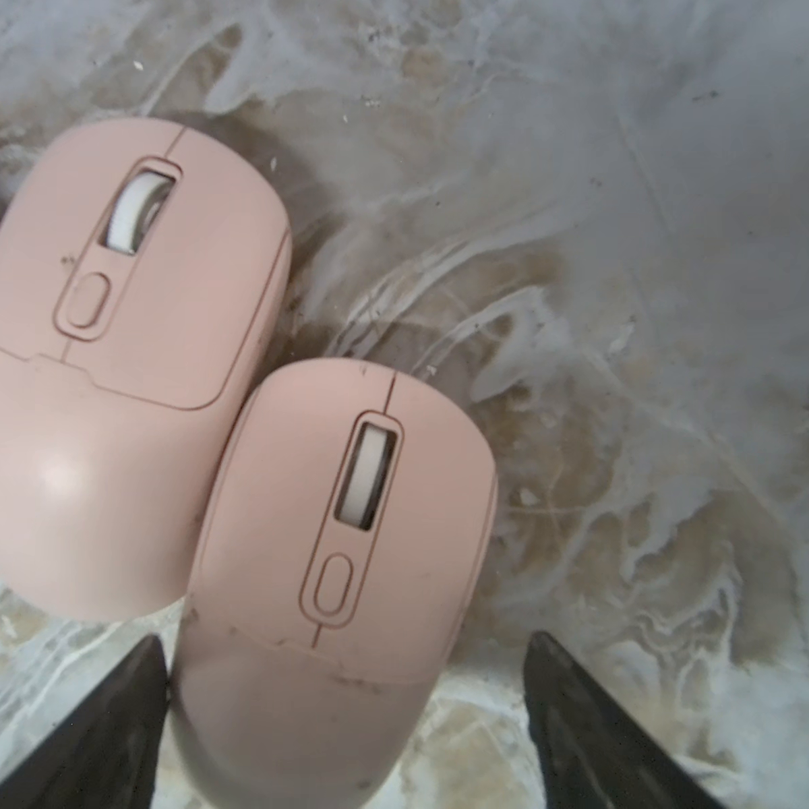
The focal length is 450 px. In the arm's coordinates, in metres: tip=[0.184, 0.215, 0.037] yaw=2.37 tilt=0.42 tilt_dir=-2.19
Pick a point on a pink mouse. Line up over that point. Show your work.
Pink mouse: pixel (347, 526)
Spot straight below the gripper: (352, 661)
Offset right in the picture: about -0.001 m
Offset up in the picture: about 0.030 m
Picture right, in the arm's axes = (cos(yaw), sin(yaw)) = (cos(2.37), sin(2.37)) = (-0.717, 0.697)
Picture up, in the arm's axes = (-sin(yaw), cos(yaw)) = (-0.697, -0.717)
Move = offset right * picture right + offset up * picture up = -0.001 * (-0.717, 0.697) + 0.030 * (-0.697, -0.717) = (-0.020, -0.022) m
Target = tip + move = (0.184, 0.215) + (-0.020, -0.022) = (0.164, 0.193) m
Length of the move = sqrt((-0.020)^2 + (-0.022)^2) = 0.030 m
Lined up already (within 0.02 m)? 0.030 >= 0.02, so no
